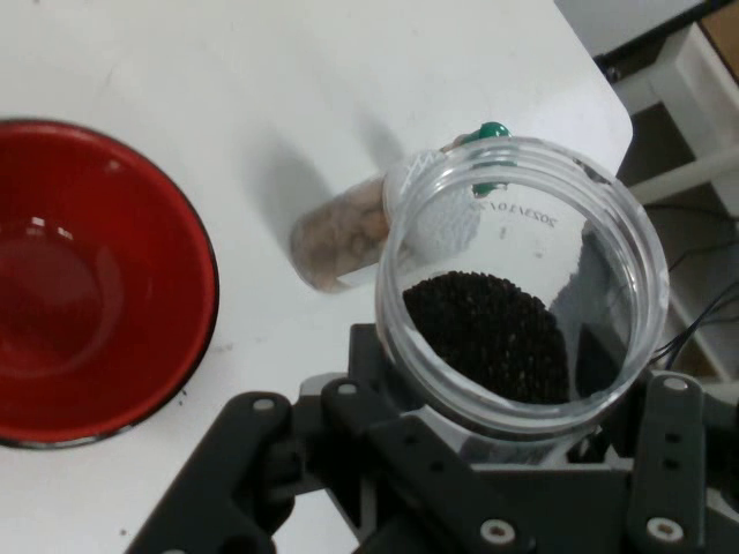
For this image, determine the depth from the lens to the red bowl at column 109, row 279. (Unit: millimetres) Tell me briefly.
Approximately 389 millimeters.
